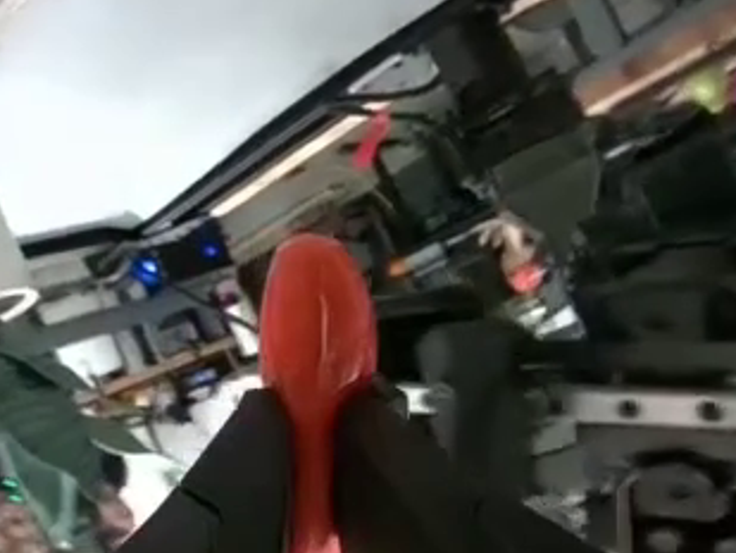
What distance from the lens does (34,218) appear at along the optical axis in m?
0.589

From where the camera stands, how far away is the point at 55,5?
1.095 feet

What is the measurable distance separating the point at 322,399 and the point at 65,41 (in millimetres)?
329

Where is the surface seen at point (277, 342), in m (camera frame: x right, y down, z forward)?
(-0.012, 0.009, 0.103)

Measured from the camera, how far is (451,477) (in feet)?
0.258

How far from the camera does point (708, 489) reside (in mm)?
237

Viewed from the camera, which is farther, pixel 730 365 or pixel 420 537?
pixel 730 365

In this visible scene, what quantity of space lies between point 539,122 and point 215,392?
3900 mm

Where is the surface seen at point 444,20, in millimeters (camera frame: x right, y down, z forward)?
(51, -179, 562)

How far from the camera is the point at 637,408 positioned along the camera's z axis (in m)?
0.218

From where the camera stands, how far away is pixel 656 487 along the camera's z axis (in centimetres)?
23.9

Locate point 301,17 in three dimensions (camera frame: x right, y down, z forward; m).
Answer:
(-0.042, -0.157, 0.477)

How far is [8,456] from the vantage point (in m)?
0.480

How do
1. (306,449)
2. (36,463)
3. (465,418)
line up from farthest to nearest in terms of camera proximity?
(36,463) > (465,418) > (306,449)

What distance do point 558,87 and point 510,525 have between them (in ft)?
1.627

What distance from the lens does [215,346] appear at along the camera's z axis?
4139 millimetres

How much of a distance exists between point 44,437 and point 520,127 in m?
0.360

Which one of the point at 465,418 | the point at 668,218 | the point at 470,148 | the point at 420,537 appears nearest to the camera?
the point at 420,537

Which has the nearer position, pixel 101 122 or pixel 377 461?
pixel 377 461

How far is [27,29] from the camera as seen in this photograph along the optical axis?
0.339 m

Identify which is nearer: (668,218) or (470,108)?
(668,218)

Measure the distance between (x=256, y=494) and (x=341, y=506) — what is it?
2.3cm
